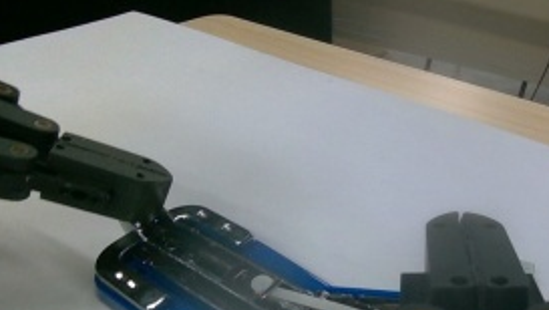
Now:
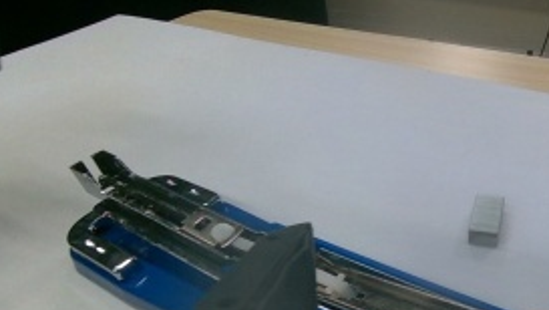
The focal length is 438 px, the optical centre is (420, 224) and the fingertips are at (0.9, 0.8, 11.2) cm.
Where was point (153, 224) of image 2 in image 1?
[194, 274]
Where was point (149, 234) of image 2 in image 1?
[189, 284]
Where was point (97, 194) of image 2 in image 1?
[132, 227]
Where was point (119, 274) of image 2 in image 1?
out of view
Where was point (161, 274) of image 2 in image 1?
out of view
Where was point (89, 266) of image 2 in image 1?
[116, 298]
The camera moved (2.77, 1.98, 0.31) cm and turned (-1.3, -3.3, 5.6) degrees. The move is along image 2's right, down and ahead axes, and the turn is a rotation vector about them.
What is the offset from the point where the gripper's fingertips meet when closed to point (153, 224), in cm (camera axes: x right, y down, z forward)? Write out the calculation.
Match in image 1: (194, 274)
Lens distortion: small
Without the rotation = (194, 274) rotated by (1.3, 3.3, -5.6) degrees = (231, 283)
Parallax in x = 231 - 153 = 78 px
Pixels from centre = 231 - 420 = -189 px
Depth = (focal length * move right - pixels from centre * move ahead) / parallax = (438 * 2.77 - (-189) * 0.31) / 78 = (1213.26 - (-58.59)) / 78 = 1271.85 / 78 = 16.3 cm
Right of the camera = (x - centre x) * depth / focal length = (153 - 420) * 16.3 / 438 = -9.9 cm
Down from the camera = (y - centre y) * depth / focal length = (224 - 224) * 16.3 / 438 = 0.0 cm
Offset = (right, down, depth) - fingertips = (-9.9, 0.0, 16.3) - (0.9, 0.8, 11.2) = (-10.8, -0.8, 5.1) cm
Would the fingertips close on that exact spot? no
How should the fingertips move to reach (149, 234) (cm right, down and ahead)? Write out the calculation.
Match in image 1: (189, 284)
Lens distortion: small
Without the rotation = (189, 284) rotated by (1.3, 3.3, -5.6) degrees = (227, 293)
Parallax in x = 227 - 149 = 78 px
Pixels from centre = 227 - 420 = -193 px
Depth = (focal length * move right - pixels from centre * move ahead) / parallax = (438 * 2.77 - (-193) * 0.31) / 78 = (1213.26 - (-59.83)) / 78 = 1273.09 / 78 = 16.3 cm
Right of the camera = (x - centre x) * depth / focal length = (149 - 420) * 16.3 / 438 = -10.1 cm
Down from the camera = (y - centre y) * depth / focal length = (234 - 224) * 16.3 / 438 = 0.4 cm
Offset = (right, down, depth) - fingertips = (-10.1, 0.4, 16.3) - (0.9, 0.8, 11.2) = (-11.0, -0.4, 5.1) cm
Would the fingertips close on that exact spot? no
